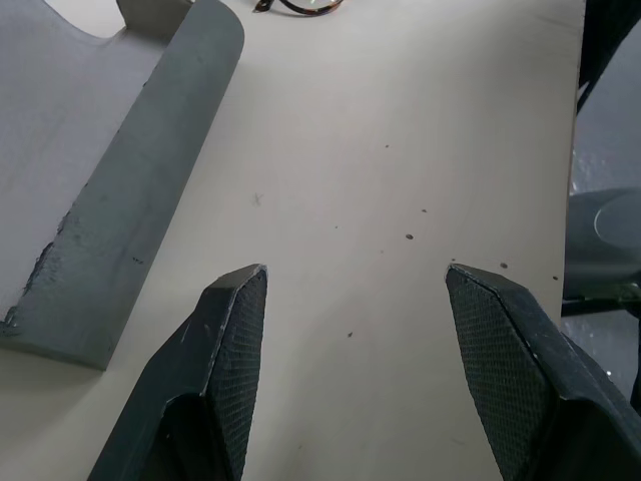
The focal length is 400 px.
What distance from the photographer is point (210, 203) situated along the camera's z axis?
0.150 m

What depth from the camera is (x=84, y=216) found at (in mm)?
110

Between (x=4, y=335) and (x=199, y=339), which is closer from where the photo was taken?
(x=199, y=339)

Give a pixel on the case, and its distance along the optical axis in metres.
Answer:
(129, 201), 0.119 metres

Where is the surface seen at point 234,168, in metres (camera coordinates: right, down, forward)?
(-0.034, -0.029, 0.158)

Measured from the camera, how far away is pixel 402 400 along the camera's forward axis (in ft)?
0.376

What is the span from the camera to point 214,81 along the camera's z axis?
154mm

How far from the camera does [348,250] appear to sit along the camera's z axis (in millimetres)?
142

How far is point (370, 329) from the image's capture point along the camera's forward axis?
0.416 feet

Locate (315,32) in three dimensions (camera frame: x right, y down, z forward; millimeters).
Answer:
(-3, -107, 200)

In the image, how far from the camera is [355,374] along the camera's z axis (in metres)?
0.119

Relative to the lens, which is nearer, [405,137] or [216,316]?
[216,316]

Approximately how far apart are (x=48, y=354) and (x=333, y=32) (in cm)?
18.6

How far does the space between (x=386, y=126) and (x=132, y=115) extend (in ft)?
0.331

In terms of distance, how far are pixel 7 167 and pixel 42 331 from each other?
9.2 centimetres

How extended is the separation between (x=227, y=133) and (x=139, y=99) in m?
0.041

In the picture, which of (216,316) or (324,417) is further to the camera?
(324,417)

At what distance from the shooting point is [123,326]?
11.8 cm
